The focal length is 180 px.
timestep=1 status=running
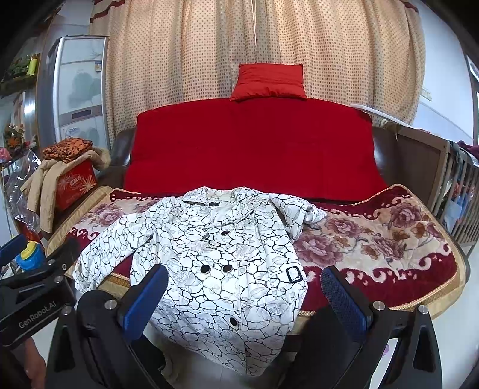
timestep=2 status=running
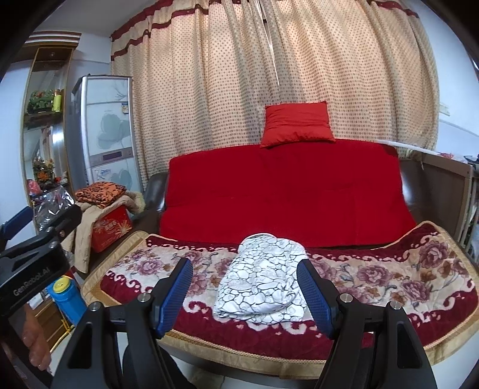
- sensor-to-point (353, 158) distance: 78 cm
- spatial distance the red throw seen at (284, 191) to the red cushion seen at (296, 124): 39 cm
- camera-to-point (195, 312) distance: 45 cm
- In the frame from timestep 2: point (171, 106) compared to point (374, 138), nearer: point (374, 138)
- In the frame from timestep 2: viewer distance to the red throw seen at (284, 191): 87 cm
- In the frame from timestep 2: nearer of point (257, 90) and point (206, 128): point (257, 90)
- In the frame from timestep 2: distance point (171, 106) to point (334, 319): 147 cm
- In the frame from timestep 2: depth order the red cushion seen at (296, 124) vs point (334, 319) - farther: the red cushion seen at (296, 124)
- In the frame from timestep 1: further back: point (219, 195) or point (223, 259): point (219, 195)
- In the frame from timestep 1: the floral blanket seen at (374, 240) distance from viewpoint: 60 cm
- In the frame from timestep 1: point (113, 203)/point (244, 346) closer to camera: point (244, 346)
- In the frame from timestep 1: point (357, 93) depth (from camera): 87 cm
